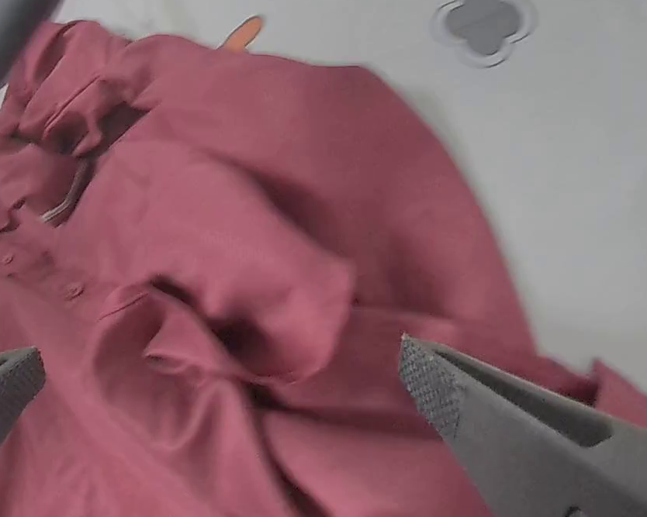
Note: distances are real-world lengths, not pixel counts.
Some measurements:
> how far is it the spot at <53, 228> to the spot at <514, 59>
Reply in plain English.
roughly 12 inches
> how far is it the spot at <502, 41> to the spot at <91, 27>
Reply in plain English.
roughly 11 inches
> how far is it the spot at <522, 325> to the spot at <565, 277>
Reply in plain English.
roughly 1 inch
